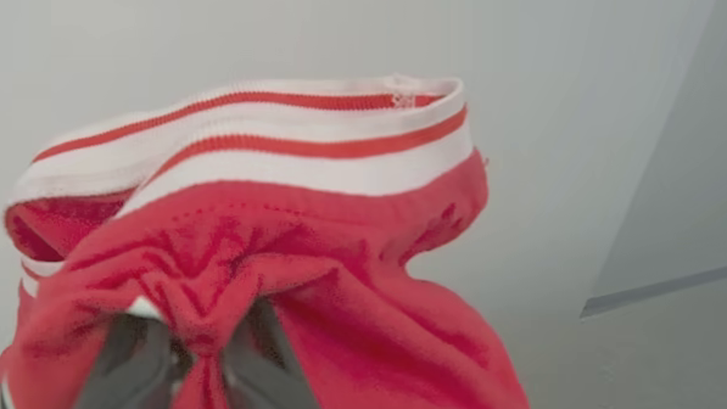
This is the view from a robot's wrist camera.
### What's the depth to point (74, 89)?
41.5 centimetres

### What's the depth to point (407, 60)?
54.1 centimetres

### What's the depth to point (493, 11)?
55.3 centimetres

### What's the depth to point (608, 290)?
91.9 centimetres

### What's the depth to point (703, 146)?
80.4 centimetres

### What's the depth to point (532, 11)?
57.3 centimetres

